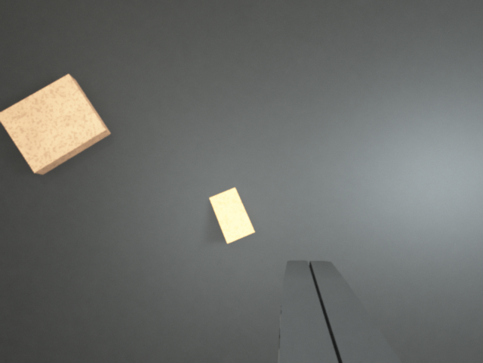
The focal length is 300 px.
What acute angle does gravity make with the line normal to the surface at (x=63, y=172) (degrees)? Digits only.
0
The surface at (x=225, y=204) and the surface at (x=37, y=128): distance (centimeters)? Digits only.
29
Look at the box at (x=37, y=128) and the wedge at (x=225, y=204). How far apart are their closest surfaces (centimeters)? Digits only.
18
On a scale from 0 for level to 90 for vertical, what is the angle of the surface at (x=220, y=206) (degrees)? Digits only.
21
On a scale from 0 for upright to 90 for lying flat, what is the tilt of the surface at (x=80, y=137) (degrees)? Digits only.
90
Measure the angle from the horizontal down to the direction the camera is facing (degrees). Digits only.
83
